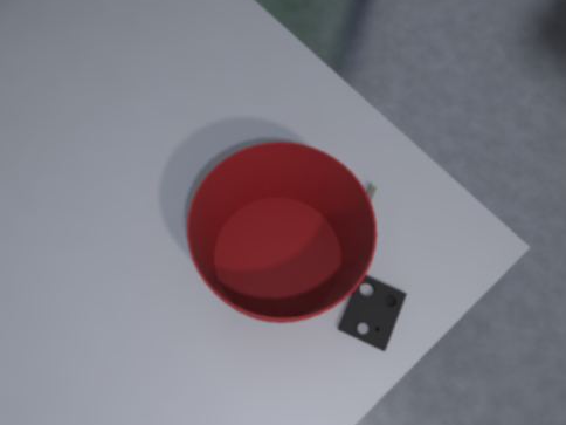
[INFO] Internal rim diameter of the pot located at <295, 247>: 24.7 centimetres
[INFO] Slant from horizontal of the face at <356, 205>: 82°
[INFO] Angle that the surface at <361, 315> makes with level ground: 0°
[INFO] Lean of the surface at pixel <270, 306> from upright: 90°
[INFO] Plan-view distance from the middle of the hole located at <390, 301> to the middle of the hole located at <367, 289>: 3.8 centimetres
